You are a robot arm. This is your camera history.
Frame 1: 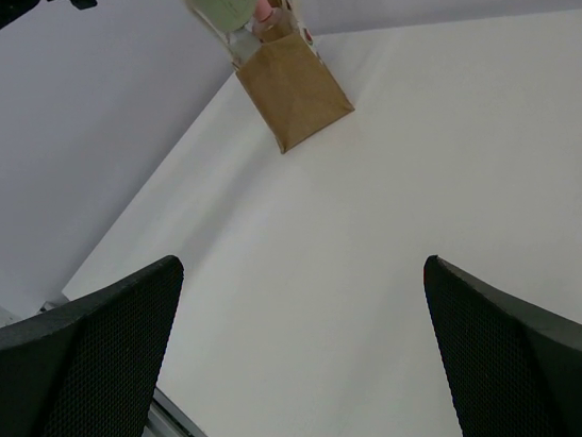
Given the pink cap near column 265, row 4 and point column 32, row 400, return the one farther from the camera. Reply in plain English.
The pink cap near column 265, row 4, it's more distant.

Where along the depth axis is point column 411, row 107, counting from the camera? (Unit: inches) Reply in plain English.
Maybe 23.3 inches.

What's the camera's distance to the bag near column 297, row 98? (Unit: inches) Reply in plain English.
25.2 inches.

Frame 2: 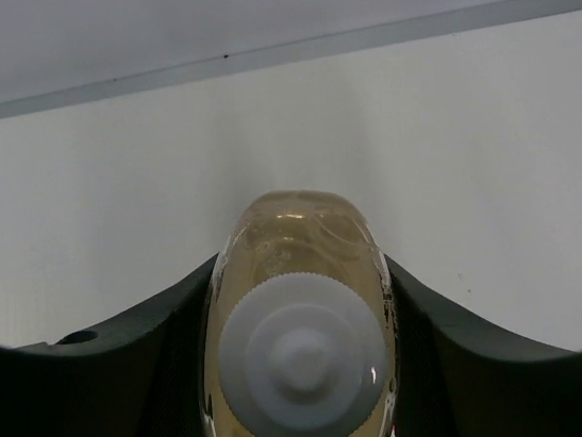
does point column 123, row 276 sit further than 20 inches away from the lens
Nope

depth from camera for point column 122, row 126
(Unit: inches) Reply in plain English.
10.9 inches from the camera.

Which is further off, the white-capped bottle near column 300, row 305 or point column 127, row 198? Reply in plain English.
Point column 127, row 198, I'd say.

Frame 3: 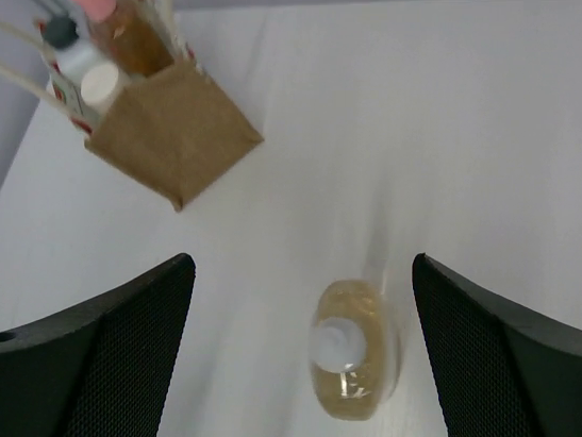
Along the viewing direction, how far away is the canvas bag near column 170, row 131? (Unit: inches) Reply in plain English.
Estimated at 17.2 inches.

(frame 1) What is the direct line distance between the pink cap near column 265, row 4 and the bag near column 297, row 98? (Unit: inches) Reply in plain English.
approx 5.6 inches

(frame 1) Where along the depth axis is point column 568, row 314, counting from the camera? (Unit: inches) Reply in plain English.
Somewhere near 13.7 inches.

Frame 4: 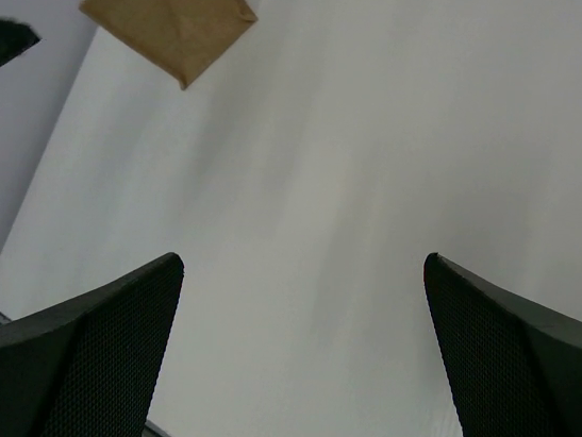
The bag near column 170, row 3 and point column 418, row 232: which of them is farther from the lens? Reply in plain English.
The bag near column 170, row 3 is further.

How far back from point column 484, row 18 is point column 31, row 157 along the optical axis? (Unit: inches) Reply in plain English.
Estimated 15.4 inches.

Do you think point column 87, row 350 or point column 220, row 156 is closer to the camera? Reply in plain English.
The nearer one is point column 87, row 350.

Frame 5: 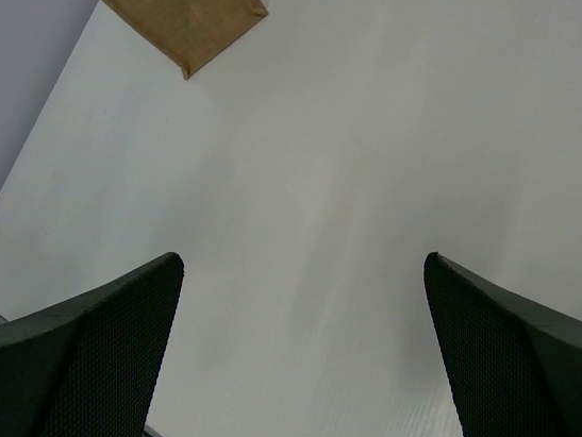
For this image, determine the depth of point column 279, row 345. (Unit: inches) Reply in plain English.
It's roughly 14.8 inches from the lens.

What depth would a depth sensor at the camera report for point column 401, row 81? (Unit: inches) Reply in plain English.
It's roughly 15.8 inches from the lens.

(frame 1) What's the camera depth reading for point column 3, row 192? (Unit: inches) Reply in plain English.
I'd estimate 28.6 inches.

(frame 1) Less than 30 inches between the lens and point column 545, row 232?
Yep

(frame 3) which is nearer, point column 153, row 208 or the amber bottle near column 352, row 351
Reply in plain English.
the amber bottle near column 352, row 351

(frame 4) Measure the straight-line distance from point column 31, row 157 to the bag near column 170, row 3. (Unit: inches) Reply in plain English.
Close to 17.3 inches.

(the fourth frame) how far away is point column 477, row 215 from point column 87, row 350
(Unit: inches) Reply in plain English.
roughly 11.7 inches

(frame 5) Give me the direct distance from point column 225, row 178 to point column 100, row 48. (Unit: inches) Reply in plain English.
Approximately 16.1 inches.

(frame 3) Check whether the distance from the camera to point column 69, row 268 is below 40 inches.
Yep

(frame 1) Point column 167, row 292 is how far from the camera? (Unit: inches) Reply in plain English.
Point column 167, row 292 sits about 5.3 inches away.

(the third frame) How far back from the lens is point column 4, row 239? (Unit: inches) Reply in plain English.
The depth is 23.3 inches.

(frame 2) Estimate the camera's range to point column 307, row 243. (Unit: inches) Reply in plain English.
The camera is 3.8 inches from point column 307, row 243.

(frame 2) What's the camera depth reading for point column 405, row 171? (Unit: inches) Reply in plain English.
I'd say 10.5 inches.

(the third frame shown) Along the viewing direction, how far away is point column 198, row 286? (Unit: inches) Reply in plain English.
Close to 18.5 inches.

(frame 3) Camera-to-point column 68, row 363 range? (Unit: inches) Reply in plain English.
It's 2.9 inches away.

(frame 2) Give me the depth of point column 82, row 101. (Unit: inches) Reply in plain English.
Looks like 11.2 inches.

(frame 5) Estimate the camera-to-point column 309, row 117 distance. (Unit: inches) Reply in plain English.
Approximately 17.4 inches.

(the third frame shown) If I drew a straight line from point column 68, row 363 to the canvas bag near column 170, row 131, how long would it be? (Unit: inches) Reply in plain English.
The distance is about 15.3 inches.

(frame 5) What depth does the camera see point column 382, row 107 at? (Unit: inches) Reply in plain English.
About 15.8 inches from the camera.

